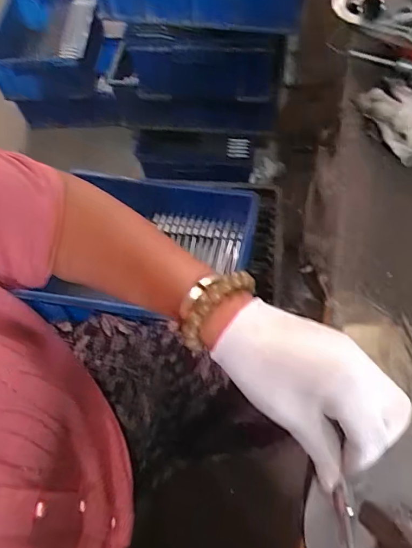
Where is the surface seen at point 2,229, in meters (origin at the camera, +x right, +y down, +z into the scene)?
(-0.157, -0.035, 0.332)

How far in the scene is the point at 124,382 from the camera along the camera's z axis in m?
0.48

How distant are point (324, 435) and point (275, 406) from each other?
0.119 feet

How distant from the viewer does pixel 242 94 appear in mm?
872

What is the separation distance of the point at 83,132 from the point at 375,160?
39.88 inches

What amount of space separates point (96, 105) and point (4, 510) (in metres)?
1.13

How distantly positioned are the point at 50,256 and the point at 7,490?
0.17 metres

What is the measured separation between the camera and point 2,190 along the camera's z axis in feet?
1.10

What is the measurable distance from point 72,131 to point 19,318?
102.8 centimetres

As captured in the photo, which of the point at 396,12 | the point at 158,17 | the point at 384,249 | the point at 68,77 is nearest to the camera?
the point at 384,249

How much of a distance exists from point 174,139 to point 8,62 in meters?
0.46

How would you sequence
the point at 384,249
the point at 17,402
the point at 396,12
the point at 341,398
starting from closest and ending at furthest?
1. the point at 341,398
2. the point at 17,402
3. the point at 384,249
4. the point at 396,12

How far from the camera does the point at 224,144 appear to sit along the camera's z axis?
43.65 inches

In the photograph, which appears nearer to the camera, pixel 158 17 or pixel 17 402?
pixel 17 402

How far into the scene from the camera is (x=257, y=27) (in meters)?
0.77

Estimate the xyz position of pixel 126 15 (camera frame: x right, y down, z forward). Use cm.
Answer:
(-14.9, -48.4, 79.2)

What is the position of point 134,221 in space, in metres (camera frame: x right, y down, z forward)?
(-0.063, -0.046, 0.377)

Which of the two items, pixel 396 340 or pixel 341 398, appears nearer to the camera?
pixel 341 398

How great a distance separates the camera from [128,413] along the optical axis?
477 mm

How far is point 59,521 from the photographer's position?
0.33 metres

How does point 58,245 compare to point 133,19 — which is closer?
point 58,245

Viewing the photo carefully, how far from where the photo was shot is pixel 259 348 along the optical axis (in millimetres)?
282

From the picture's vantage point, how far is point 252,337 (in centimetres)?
28.5
